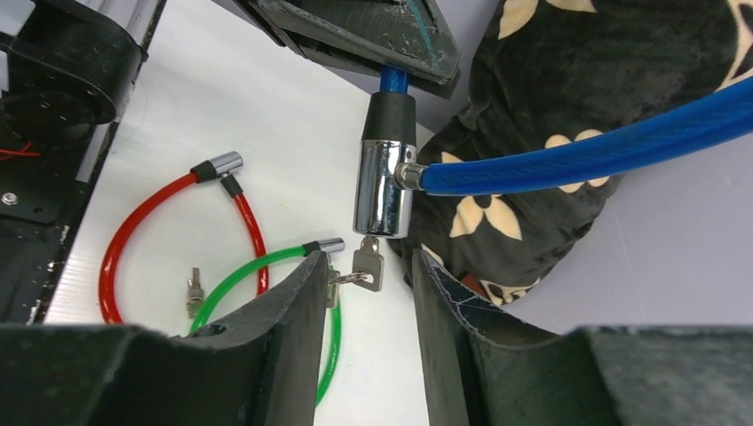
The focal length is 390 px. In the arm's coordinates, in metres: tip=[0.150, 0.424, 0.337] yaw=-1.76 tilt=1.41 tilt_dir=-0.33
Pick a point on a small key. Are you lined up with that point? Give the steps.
Small key: at (367, 257)
Where the gripper would land if lowered straight down: (370, 257)
Gap right in the image ≈ 0.007 m
Gap up in the image ≈ 0.004 m
Image right, in the arm's axes = (cos(yaw), sin(yaw)) = (cos(-1.76), sin(-1.76)) = (-0.188, -0.982)
Image up, in the arm's axes = (-sin(yaw), cos(yaw)) = (0.982, -0.188)
Move = gap right · image right + gap up · image up = 0.007 · (-0.188, -0.982) + 0.004 · (0.982, -0.188) = (0.003, -0.008) m
New position = tip + move = (0.150, 0.424) + (0.003, -0.008) = (0.153, 0.416) m
Distance to move = √(0.003² + (-0.008)²) = 0.009 m
Lined up (within 0.02 m)? 0.009 < 0.02, so yes
